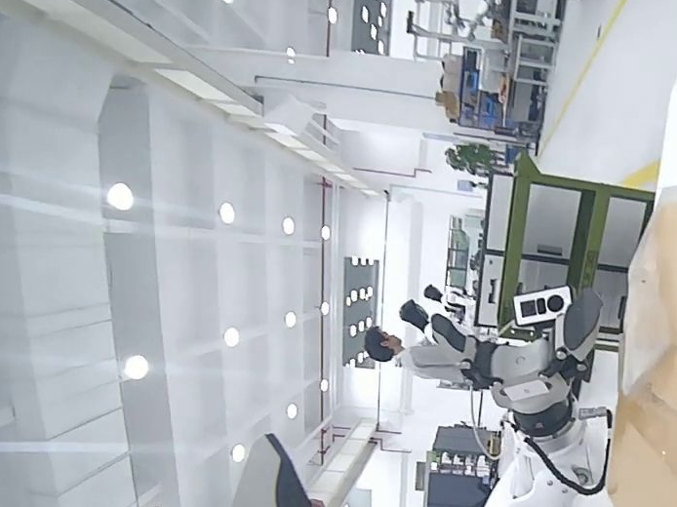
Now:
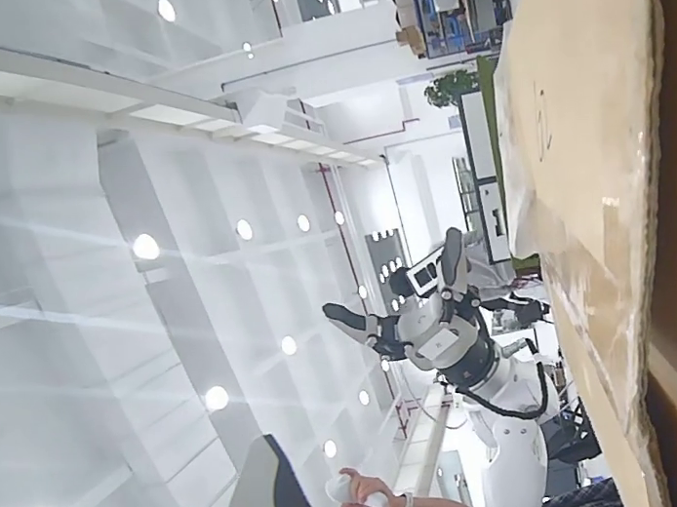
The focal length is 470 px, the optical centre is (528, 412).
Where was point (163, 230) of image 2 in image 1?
[143, 186]
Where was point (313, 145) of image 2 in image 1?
[324, 160]
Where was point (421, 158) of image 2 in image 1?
[422, 206]
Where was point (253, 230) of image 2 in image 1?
[235, 216]
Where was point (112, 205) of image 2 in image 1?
[101, 146]
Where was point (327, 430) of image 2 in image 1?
[241, 433]
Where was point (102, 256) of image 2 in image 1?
[71, 191]
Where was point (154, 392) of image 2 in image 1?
[70, 342]
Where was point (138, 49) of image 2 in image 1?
[186, 16]
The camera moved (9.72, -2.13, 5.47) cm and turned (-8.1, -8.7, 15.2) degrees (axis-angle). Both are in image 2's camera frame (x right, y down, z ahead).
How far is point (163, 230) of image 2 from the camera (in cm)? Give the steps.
In image 1: (143, 186)
Lens distortion: too large to triangulate
Estimated depth ≈ 462.8 cm
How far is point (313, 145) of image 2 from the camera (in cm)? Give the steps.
In image 1: (324, 160)
Lens distortion: too large to triangulate
Estimated depth ≈ 625.0 cm
